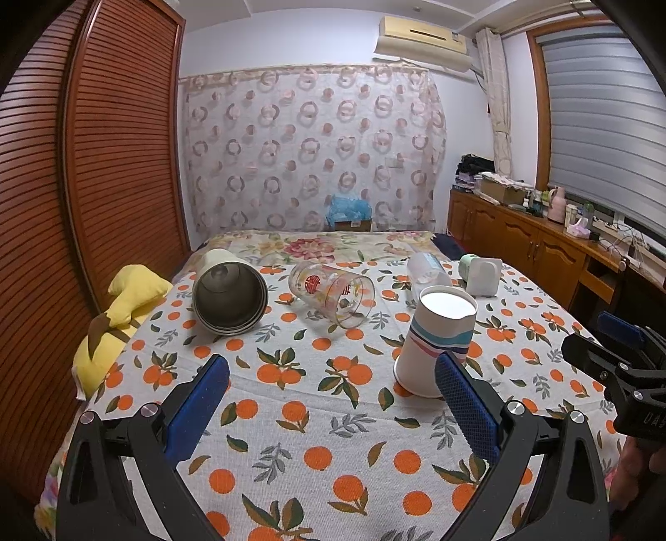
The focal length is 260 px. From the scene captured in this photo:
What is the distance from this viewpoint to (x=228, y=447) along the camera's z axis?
0.161m

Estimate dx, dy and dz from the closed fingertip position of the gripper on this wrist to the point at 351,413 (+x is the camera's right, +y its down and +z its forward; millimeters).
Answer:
(16, 76, 68)

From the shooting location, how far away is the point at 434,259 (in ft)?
1.185

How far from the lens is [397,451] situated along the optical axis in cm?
16.2

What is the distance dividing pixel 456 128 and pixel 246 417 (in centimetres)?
261.7

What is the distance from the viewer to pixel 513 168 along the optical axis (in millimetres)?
1676

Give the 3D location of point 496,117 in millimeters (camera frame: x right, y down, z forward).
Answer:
(1429, -1448, 1532)

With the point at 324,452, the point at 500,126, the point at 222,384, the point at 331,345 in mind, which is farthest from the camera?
the point at 500,126

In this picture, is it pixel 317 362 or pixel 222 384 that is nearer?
pixel 222 384

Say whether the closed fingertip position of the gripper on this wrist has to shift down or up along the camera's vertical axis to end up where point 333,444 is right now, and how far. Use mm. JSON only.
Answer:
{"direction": "down", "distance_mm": 91}

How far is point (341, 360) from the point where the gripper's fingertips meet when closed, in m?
0.136

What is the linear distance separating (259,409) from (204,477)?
0.082 meters

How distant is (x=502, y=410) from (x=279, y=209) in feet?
7.419

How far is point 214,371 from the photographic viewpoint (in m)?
0.095

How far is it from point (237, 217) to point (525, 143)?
2.635 meters

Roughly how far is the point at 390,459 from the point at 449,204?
8.255 feet

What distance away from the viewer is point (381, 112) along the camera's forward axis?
1809 mm

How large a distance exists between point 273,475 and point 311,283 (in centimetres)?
21.8

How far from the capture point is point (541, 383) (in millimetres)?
197

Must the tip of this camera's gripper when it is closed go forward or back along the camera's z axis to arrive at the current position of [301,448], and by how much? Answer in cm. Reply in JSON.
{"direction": "forward", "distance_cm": 3.7}

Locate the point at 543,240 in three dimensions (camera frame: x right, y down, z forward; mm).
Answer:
(1244, -256, 1116)

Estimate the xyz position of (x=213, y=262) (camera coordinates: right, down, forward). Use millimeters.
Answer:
(-131, -23, 259)

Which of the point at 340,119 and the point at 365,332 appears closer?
the point at 365,332

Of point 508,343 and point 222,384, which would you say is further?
point 508,343

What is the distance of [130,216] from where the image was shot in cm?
74.0

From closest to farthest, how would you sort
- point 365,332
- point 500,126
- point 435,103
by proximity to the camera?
point 365,332
point 500,126
point 435,103

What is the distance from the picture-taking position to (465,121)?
1836mm
